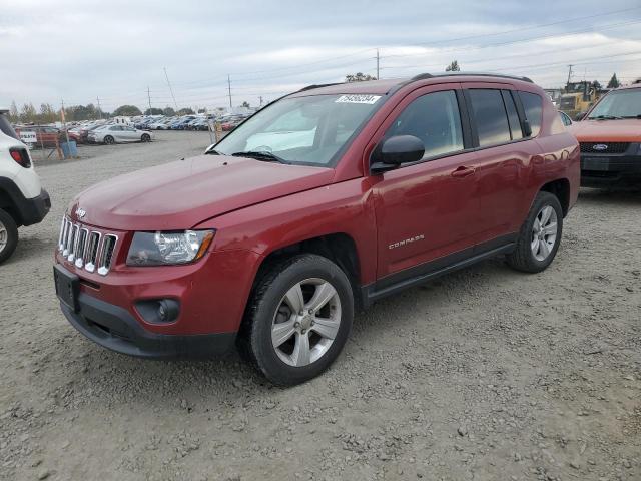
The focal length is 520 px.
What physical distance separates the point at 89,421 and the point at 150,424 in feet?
1.17

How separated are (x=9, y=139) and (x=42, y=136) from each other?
22117 mm

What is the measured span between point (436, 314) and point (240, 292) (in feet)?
6.41

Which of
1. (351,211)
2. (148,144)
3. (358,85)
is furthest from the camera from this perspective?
(148,144)

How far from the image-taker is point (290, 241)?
2.93 m

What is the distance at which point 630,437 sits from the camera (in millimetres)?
2590

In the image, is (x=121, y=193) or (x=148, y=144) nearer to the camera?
(x=121, y=193)

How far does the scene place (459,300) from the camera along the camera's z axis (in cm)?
440

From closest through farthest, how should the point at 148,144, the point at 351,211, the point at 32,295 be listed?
1. the point at 351,211
2. the point at 32,295
3. the point at 148,144

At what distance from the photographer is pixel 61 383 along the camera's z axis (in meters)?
3.27

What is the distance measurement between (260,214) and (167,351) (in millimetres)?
870

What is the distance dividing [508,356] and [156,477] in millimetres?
2278

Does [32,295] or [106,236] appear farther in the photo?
[32,295]

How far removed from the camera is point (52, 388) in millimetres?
3217

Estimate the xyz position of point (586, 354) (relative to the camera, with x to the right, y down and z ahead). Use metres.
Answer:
(1.76, 0.75, 3.42)

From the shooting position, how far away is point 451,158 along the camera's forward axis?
3.84 meters

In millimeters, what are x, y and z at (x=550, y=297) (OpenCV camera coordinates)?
(1952, 481, 4387)

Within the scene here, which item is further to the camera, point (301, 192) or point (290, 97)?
point (290, 97)

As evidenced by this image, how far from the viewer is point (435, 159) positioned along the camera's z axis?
3746mm

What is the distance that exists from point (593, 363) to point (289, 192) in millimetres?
2221

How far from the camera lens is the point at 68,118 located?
7756cm

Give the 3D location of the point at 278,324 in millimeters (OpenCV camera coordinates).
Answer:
(-241, 485, 2998)

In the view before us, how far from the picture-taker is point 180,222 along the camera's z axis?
2.66 meters
